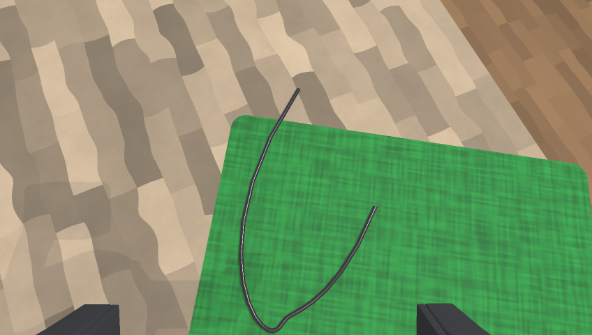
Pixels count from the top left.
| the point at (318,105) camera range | 16.5 inches |
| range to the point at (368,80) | 17.0 inches |
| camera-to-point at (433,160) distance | 16.0 inches |
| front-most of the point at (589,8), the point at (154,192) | the point at (154,192) |
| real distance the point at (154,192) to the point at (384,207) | 8.1 inches |
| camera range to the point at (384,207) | 15.3 inches |
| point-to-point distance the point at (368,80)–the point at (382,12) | 3.4 inches |
